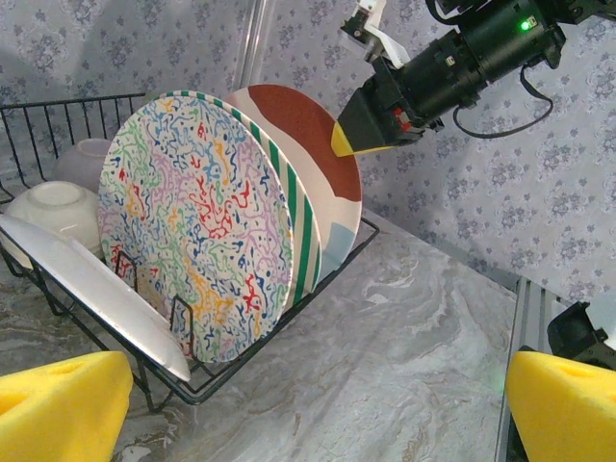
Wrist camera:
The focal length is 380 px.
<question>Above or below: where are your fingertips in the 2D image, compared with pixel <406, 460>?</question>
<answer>Above.</answer>
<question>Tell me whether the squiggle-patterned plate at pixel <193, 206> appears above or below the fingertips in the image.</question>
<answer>Above.</answer>
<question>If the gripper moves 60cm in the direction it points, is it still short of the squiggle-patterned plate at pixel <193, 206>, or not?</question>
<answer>No.</answer>
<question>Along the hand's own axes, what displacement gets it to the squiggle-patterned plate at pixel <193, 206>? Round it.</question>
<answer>12cm to the left, 6cm down and 26cm forward.</answer>
